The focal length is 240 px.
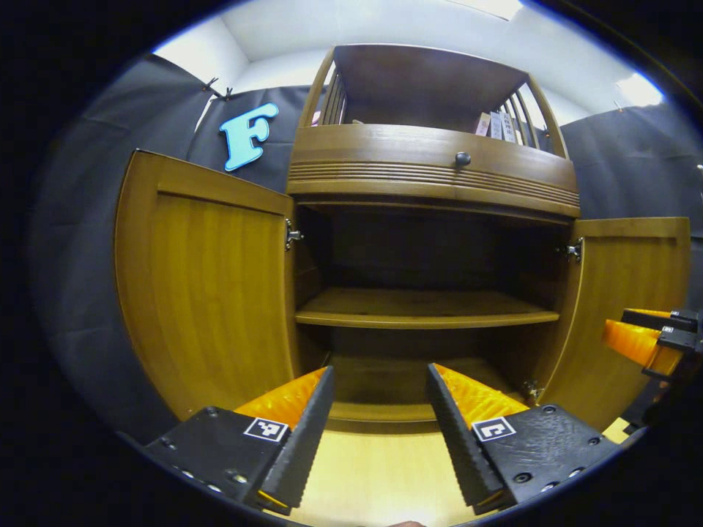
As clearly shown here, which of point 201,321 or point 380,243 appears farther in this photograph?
point 380,243

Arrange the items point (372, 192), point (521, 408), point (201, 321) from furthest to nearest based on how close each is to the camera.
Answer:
point (372, 192) → point (201, 321) → point (521, 408)

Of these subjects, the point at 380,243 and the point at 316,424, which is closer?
the point at 316,424

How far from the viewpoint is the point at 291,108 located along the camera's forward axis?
758 mm

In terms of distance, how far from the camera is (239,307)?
0.25 metres

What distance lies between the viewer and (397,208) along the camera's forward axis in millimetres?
347

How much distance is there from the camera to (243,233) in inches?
9.77

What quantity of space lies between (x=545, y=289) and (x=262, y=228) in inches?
21.17

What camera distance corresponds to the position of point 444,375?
0.377 ft

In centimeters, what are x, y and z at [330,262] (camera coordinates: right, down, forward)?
(-6.2, -0.4, 68.7)

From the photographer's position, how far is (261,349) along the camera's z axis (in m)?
0.29

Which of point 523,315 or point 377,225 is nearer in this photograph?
point 523,315

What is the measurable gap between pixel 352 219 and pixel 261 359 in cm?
50.1

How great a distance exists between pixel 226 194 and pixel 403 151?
25.3 centimetres

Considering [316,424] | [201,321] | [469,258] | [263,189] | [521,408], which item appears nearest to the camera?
[521,408]

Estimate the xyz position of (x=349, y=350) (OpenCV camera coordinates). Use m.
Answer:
(-0.014, 0.322, 0.721)

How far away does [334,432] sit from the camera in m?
0.40

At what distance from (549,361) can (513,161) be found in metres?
0.45

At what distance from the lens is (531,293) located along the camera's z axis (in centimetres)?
42.6

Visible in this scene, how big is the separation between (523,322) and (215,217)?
1.577 feet

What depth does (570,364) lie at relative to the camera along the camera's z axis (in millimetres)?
248

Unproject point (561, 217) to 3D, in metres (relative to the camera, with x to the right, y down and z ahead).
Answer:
(0.365, -0.097, 0.282)

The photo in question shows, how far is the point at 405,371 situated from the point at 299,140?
0.70 m
